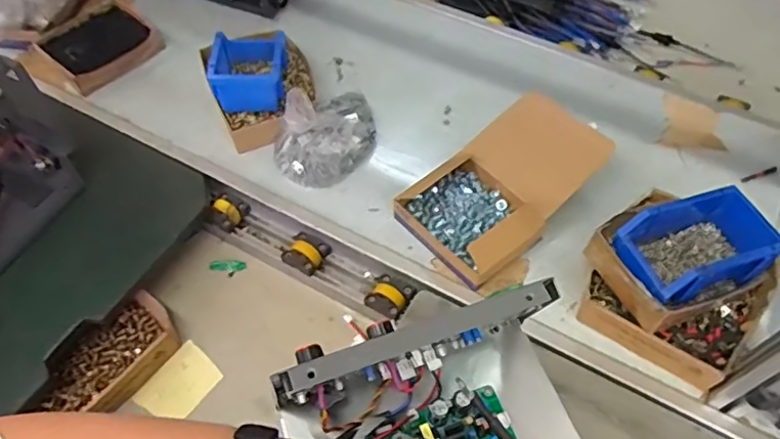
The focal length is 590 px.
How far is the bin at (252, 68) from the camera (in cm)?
91.0
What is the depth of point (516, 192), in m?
0.78
